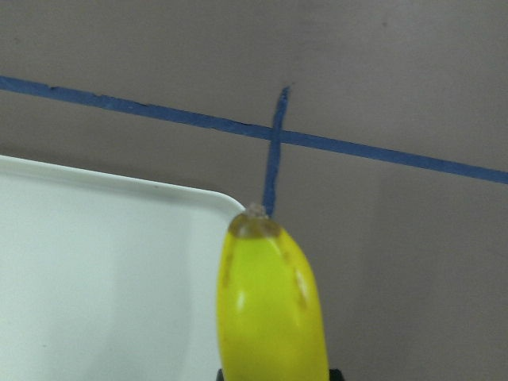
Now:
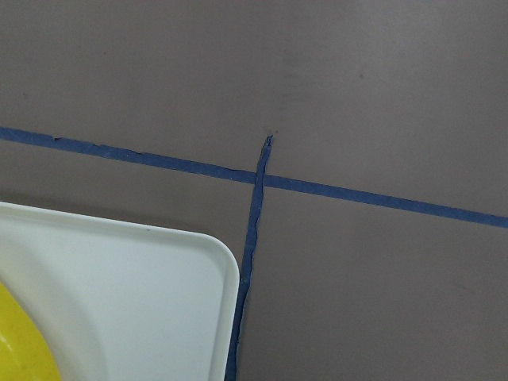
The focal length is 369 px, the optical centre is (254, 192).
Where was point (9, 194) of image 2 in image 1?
[0, 148]
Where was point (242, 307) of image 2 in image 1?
hidden
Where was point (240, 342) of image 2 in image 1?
hidden
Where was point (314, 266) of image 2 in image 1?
[337, 229]
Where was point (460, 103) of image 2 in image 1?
[492, 56]
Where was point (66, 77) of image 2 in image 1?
[63, 21]
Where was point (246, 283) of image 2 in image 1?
hidden
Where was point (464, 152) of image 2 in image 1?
[497, 107]
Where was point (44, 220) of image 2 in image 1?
[40, 176]
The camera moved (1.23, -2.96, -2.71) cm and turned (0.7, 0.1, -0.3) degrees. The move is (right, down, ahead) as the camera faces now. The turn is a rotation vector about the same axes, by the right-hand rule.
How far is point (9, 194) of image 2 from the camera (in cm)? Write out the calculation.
In image 1: (0, 148)
Lens distortion: small
Corrected for the turn = (0, 148) rotated by (-0.7, -0.1, 0.3) degrees = (0, 151)
Parallax in y = 151 - 194 = -43 px
Pixels from centre = 151 - 192 = -41 px
Depth = (focal length * move down - pixels from centre * move ahead) / parallax = (369 * (-2.96) - (-41) * (-2.71)) / (-43) = (-1092.24 - 111.11) / (-43) = -1203.35 / (-43) = 28.0 cm
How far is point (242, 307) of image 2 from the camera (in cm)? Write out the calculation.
In image 1: hidden, so can't triangulate
Depth ≈ 29.6 cm
